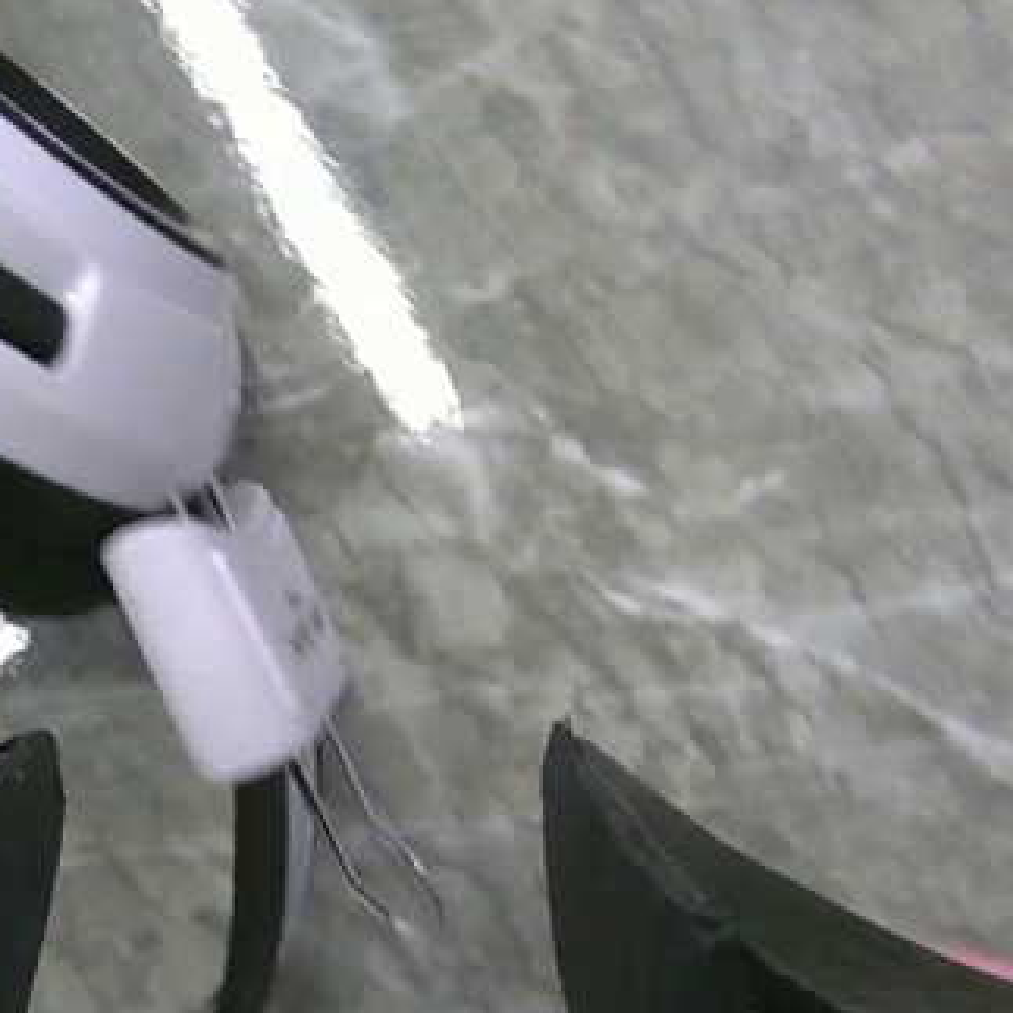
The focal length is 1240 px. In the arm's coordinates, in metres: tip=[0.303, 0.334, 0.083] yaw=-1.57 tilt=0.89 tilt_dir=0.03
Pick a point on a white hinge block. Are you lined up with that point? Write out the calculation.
White hinge block: pixel (221, 631)
Spot straight below the gripper: (298, 754)
Gap right in the image ≈ -0.010 m
Gap up in the image ≈ 0.016 m
Image right, in the arm's axes = (cos(yaw), sin(yaw)) = (cos(-1.57), sin(-1.57)) = (0.001, -1.000)
Image up, in the arm's axes = (-sin(yaw), cos(yaw)) = (1.000, 0.001)
Move = gap right × image right + gap up × image up = -0.010 × (0.001, -1.000) + 0.016 × (1.000, 0.001) = (0.016, 0.010) m
Target = tip + move = (0.303, 0.334) + (0.016, 0.010) = (0.319, 0.344) m
Length of the move = √(0.016² + 0.010²) = 0.019 m
Lined up (within 0.02 m)? 0.019 < 0.02, so yes
